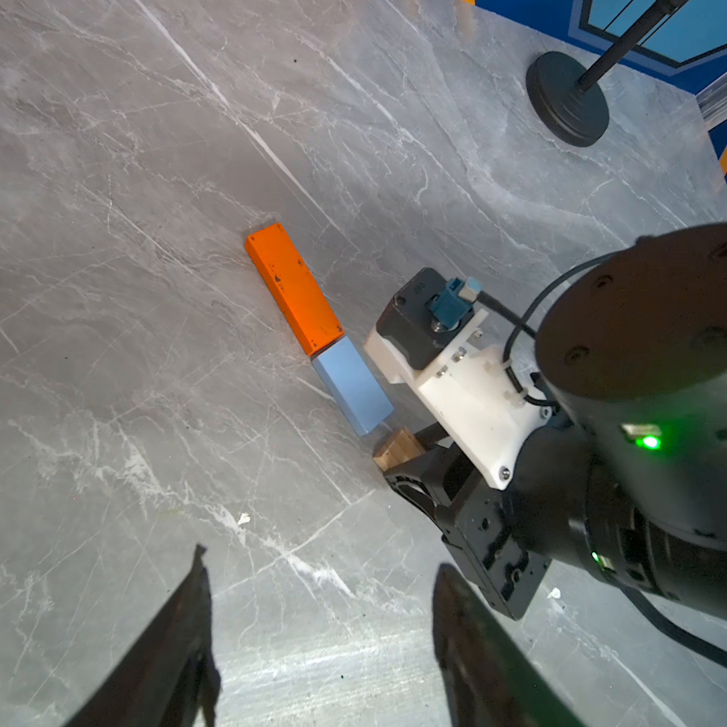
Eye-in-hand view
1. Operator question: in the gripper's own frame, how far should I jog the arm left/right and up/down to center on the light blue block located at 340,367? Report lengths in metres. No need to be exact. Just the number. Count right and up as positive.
0.01, -0.05
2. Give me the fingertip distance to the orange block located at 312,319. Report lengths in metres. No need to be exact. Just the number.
0.20
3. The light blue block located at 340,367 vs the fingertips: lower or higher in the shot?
higher
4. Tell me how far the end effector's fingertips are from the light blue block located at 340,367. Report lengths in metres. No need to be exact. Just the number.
0.19
